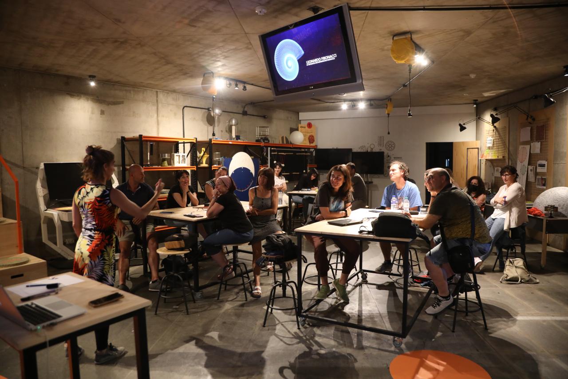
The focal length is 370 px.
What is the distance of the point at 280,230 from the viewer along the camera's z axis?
4.55 metres

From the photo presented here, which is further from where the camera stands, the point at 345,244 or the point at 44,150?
the point at 44,150

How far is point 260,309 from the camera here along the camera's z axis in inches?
153

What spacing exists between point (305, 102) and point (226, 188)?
578cm

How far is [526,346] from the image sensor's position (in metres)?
3.07

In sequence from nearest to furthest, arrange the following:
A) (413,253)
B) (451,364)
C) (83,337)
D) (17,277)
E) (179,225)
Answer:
(451,364), (83,337), (17,277), (179,225), (413,253)

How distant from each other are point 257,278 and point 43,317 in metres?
2.89

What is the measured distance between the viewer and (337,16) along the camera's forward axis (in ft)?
9.50

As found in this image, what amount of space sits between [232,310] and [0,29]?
12.9ft

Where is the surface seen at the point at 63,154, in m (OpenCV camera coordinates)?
(-3.67, -0.58, 6.12)

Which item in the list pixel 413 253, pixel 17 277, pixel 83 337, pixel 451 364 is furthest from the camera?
pixel 413 253

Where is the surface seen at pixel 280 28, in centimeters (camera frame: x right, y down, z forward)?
(-3, -141, 322)

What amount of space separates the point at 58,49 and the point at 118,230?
250cm

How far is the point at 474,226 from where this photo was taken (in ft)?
11.0

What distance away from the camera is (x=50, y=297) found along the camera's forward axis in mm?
1853

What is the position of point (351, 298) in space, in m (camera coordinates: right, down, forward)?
(0.77, 1.24, 4.18)

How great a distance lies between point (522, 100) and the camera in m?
7.62

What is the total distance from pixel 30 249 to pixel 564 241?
8788 millimetres

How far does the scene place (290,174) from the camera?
10.7 meters

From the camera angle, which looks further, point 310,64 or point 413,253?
point 413,253

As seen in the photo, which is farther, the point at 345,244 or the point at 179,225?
the point at 179,225

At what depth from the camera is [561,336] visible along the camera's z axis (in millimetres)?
3252

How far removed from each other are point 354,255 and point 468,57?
3519mm
